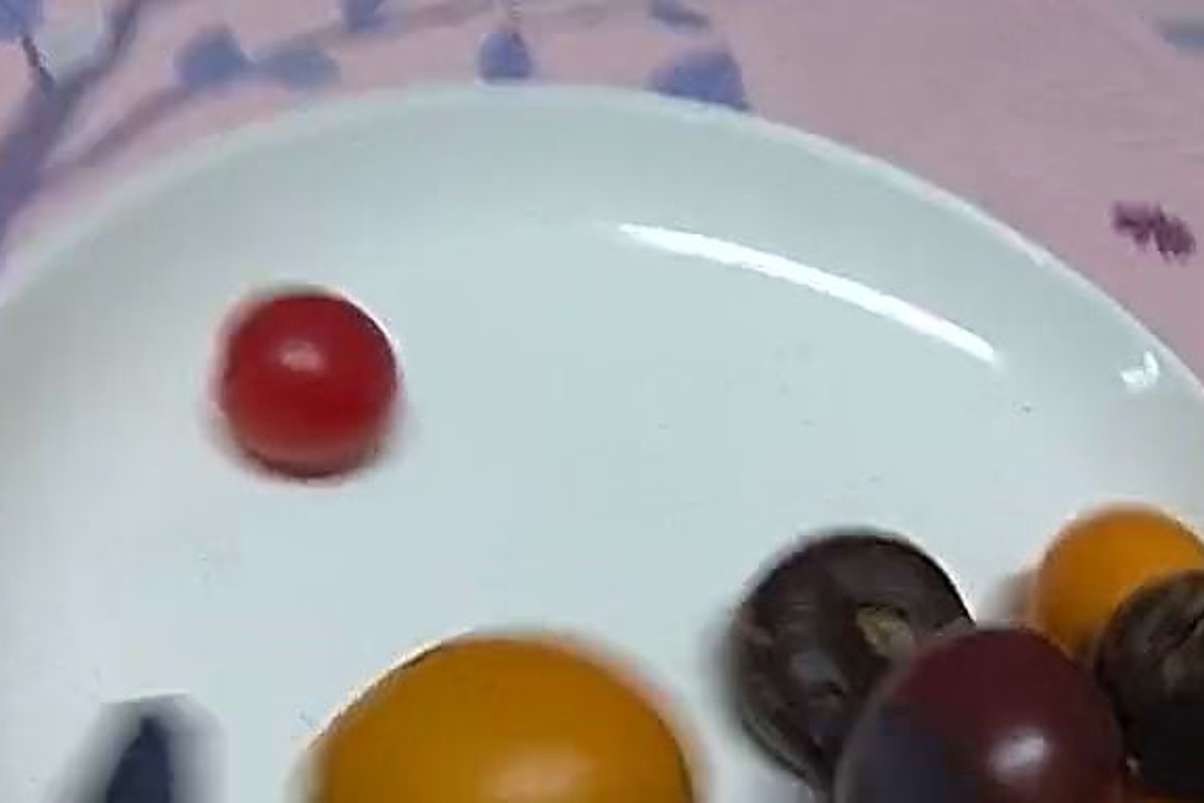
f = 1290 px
(1) Tell me how wide the red cherry tomato is. Use centimeters. Tell me briefly.
Solution: 2.9 cm or so.
(2) the white oval plate vs the yellow fruit at column 500, row 799, which is further away
Tell me briefly.
Solution: Looks like the white oval plate.
(3) how far apart the red cherry tomato at column 304, row 375 and the white oval plate at column 686, row 337
Use centimeters. Tell me briefly.
Solution: It's about 8.6 cm.
